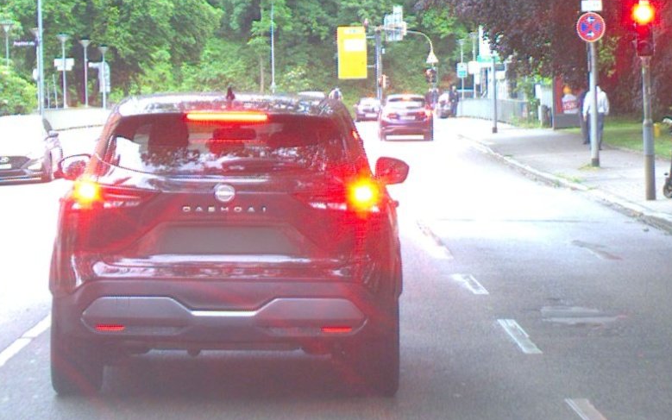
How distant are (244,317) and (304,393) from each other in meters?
1.33

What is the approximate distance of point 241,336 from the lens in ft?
47.7

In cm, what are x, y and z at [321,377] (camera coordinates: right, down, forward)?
(-7, 82, 1456)

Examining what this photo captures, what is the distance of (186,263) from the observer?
47.8 feet

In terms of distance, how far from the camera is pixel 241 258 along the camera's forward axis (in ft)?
47.8

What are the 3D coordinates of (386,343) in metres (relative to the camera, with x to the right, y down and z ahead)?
(0.25, 0.66, 14.61)

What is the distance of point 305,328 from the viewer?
14564 mm

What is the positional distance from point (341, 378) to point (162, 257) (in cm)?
106

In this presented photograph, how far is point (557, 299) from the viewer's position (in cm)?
2367

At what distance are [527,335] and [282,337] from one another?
536 centimetres

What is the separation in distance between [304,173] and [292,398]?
1736 mm

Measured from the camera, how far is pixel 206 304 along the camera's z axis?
1453 centimetres

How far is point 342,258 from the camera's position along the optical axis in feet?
47.8

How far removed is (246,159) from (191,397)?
150 centimetres

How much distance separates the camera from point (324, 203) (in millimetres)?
14603

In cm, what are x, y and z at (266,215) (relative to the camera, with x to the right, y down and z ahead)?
(-34, 2, 1443)

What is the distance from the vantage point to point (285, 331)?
14.6 meters
